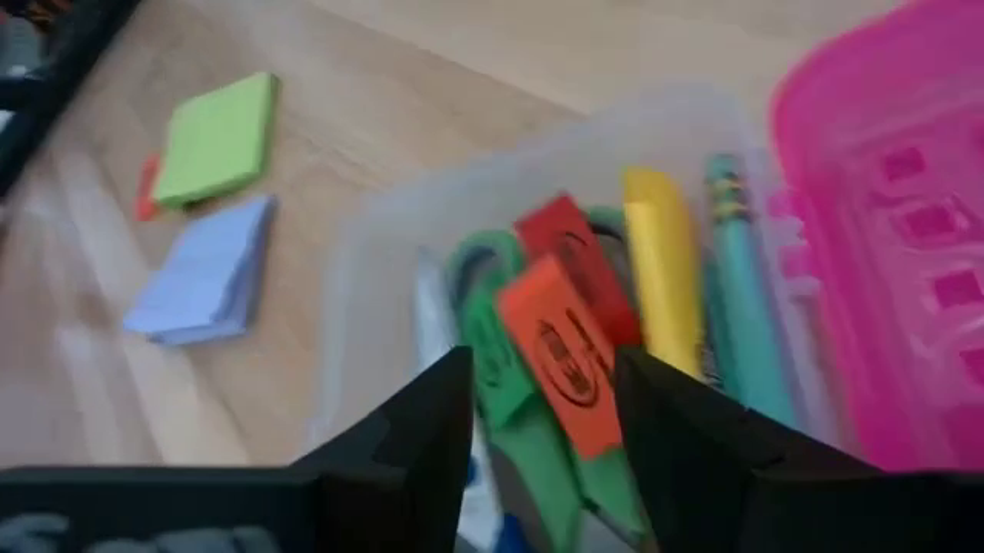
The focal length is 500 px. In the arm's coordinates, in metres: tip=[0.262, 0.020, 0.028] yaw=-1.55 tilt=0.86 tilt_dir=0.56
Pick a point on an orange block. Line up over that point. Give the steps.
Orange block: pixel (561, 357)
Spot straight below the gripper: (579, 376)
Error right in the image ≈ -0.004 m
Error up in the image ≈ 0.005 m
Image right, in the arm's axes = (cos(yaw), sin(yaw)) = (cos(-1.55), sin(-1.55)) = (0.021, -1.000)
Image up, in the arm's axes = (-sin(yaw), cos(yaw)) = (1.000, 0.021)
Move = error right * image right + error up * image up = -0.004 * (0.021, -1.000) + 0.005 * (1.000, 0.021) = (0.005, 0.004) m
Target = tip + move = (0.262, 0.020) + (0.005, 0.004) = (0.267, 0.024) m
Distance to move = sqrt(0.005^2 + 0.004^2) = 0.006 m
Lined up before moving (within 0.02 m)? 0.006 < 0.02, so yes
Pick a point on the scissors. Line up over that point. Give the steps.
Scissors: pixel (508, 254)
Spot straight below the gripper: (579, 376)
Error right in the image ≈ -0.026 m
Error up in the image ≈ 0.043 m
Image right, in the arm's axes = (cos(yaw), sin(yaw)) = (cos(-1.55), sin(-1.55)) = (0.021, -1.000)
Image up, in the arm's axes = (-sin(yaw), cos(yaw)) = (1.000, 0.021)
Move = error right * image right + error up * image up = -0.026 * (0.021, -1.000) + 0.043 * (1.000, 0.021) = (0.042, 0.027) m
Target = tip + move = (0.262, 0.020) + (0.042, 0.027) = (0.304, 0.047) m
Distance to move = sqrt(0.042^2 + 0.027^2) = 0.050 m
Lined up before moving (within 0.02 m)? 0.050 >= 0.02, so no
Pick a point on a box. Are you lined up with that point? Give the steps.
Box: pixel (385, 245)
Spot straight below the gripper: (579, 376)
Error right in the image ≈ -0.093 m
Error up in the image ≈ 0.066 m
Image right, in the arm's axes = (cos(yaw), sin(yaw)) = (cos(-1.55), sin(-1.55)) = (0.021, -1.000)
Image up, in the arm's axes = (-sin(yaw), cos(yaw)) = (1.000, 0.021)
Move = error right * image right + error up * image up = -0.093 * (0.021, -1.000) + 0.066 * (1.000, 0.021) = (0.064, 0.094) m
Target = tip + move = (0.262, 0.020) + (0.064, 0.094) = (0.326, 0.114) m
Distance to move = sqrt(0.064^2 + 0.094^2) = 0.114 m
Lined up (within 0.02 m)? 0.114 >= 0.02, so no
